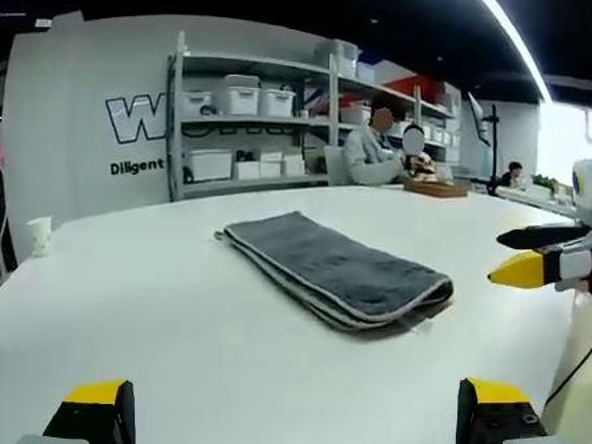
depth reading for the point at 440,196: 129cm.
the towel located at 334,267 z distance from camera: 34cm.
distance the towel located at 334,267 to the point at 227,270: 16cm.
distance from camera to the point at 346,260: 37cm.
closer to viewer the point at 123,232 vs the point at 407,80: The point at 123,232.
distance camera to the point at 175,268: 41cm.
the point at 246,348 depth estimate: 23cm.
